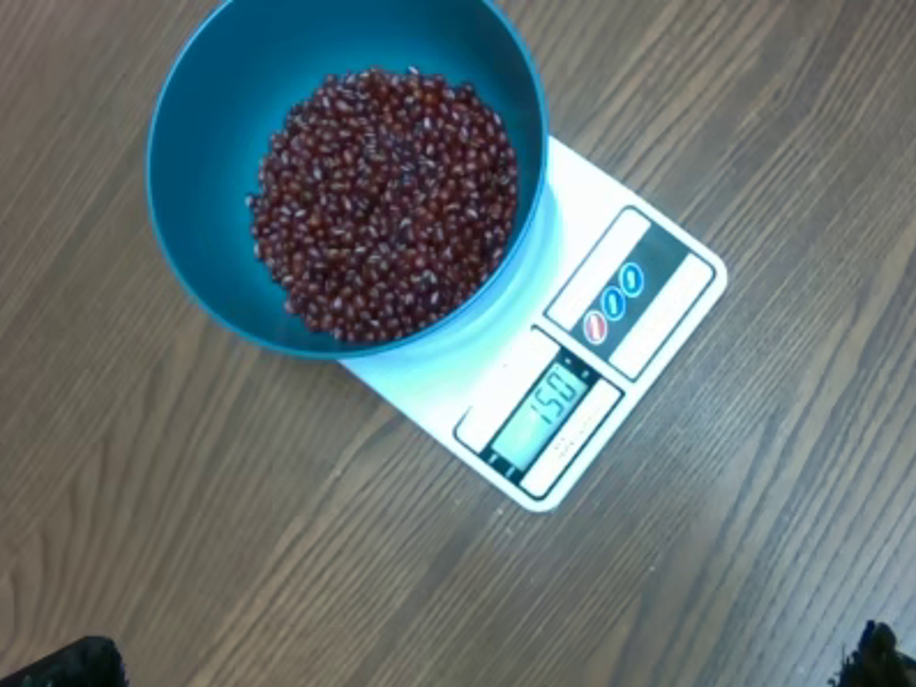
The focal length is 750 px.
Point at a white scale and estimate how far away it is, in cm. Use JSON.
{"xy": [522, 383], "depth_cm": 36.5}
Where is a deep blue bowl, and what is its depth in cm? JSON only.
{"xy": [254, 61], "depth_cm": 33.5}
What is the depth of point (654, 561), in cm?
36.7
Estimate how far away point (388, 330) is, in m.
0.335
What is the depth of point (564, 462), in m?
0.361
